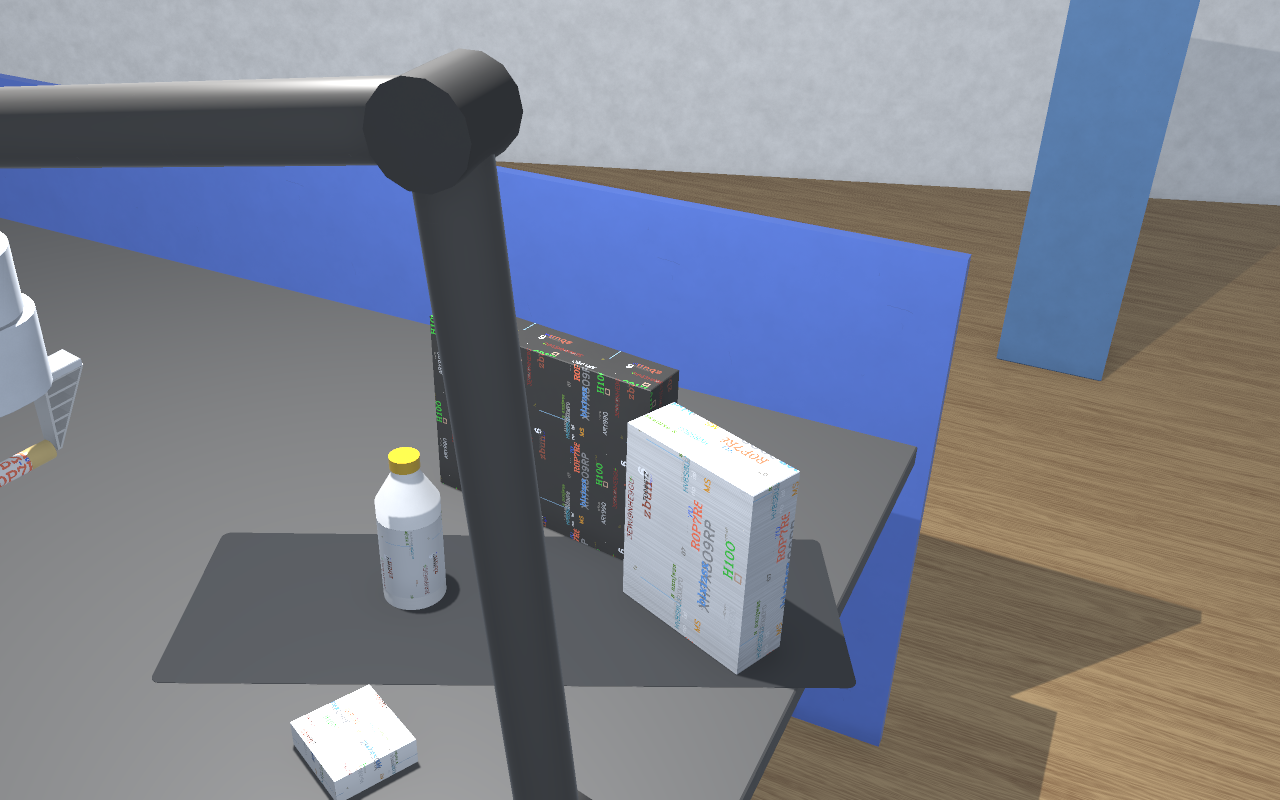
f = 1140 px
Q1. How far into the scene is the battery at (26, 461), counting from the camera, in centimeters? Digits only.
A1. 76.2

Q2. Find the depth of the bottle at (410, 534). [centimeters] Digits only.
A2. 111.3

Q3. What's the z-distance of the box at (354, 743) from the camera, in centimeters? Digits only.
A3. 96.6

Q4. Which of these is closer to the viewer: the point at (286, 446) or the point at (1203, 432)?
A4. point at (286, 446)

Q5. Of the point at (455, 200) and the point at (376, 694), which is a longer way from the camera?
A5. point at (376, 694)

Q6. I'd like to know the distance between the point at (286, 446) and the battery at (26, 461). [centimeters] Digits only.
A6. 66.0

